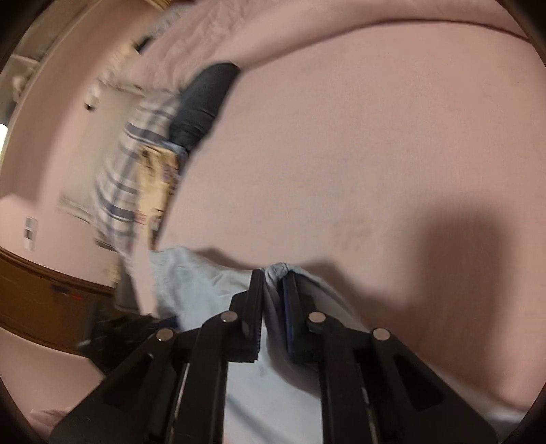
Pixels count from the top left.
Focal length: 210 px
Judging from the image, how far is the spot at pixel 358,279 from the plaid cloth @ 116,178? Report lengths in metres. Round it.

0.75 m

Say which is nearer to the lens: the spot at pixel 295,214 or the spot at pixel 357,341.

the spot at pixel 357,341

